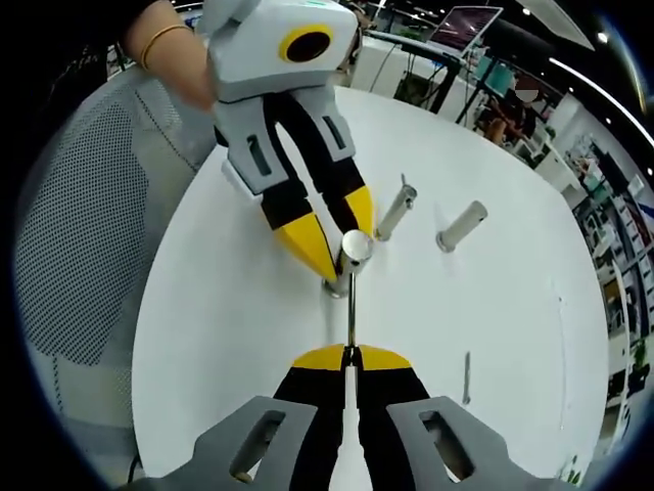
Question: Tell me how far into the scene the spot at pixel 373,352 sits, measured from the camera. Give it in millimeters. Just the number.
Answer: 99

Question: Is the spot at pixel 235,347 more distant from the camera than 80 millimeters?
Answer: Yes

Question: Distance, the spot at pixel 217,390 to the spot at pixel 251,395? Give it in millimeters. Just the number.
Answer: 27

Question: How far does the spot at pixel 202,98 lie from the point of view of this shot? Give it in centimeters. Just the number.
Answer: 10.4

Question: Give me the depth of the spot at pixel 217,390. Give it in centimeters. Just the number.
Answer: 11.3

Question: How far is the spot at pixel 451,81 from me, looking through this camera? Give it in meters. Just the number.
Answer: 0.510

